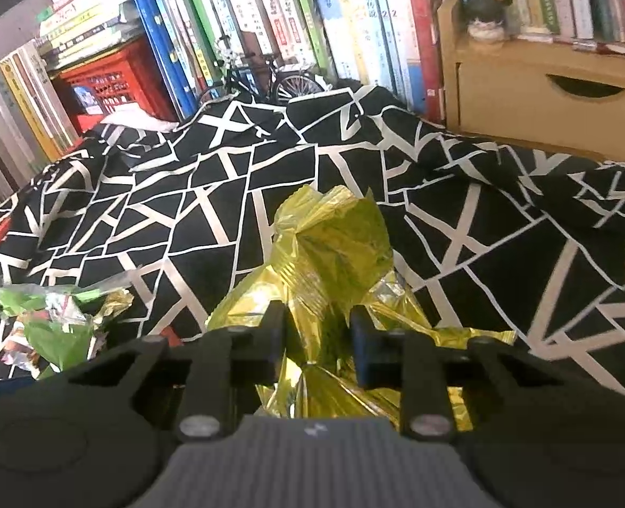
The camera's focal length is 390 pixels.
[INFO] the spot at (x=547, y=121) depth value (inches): 11.4
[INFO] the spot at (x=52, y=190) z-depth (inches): 16.4
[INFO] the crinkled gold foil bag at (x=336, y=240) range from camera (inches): 6.5
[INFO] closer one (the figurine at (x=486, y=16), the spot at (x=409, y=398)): spot at (x=409, y=398)
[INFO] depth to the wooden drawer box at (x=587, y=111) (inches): 10.5
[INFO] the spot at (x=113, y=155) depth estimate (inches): 18.7
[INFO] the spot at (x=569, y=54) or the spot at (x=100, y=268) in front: spot at (x=569, y=54)
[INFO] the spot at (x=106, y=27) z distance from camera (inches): 15.8
